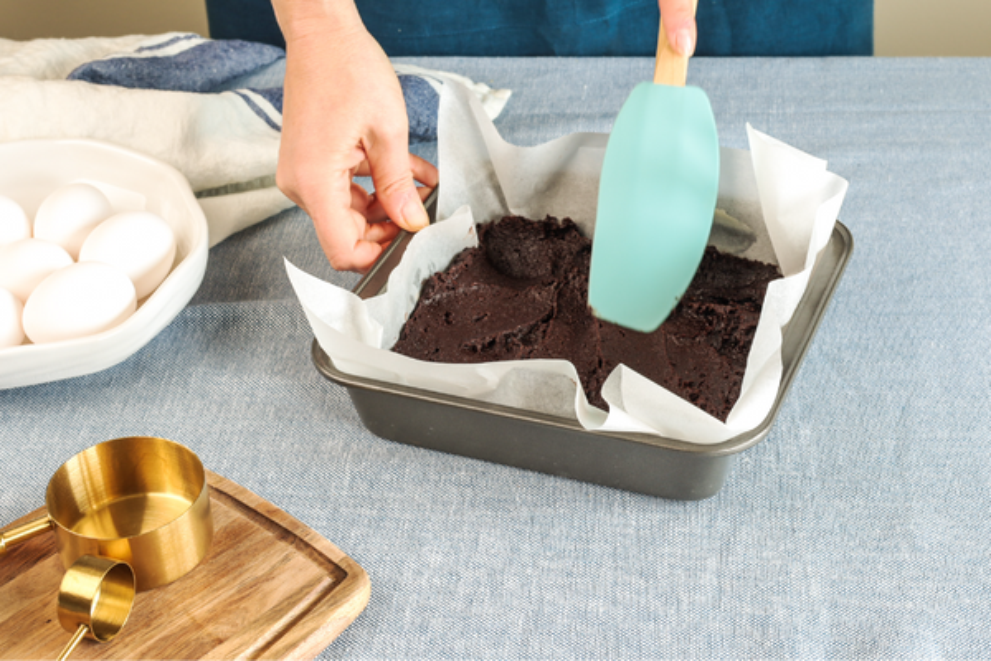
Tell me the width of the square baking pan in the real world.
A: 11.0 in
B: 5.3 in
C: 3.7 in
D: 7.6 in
D
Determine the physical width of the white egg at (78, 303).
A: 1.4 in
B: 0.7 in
A
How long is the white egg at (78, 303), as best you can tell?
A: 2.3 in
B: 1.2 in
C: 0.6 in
A
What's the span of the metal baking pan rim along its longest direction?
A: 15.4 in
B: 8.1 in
B
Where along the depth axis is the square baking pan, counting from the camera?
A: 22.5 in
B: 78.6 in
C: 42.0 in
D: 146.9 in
A
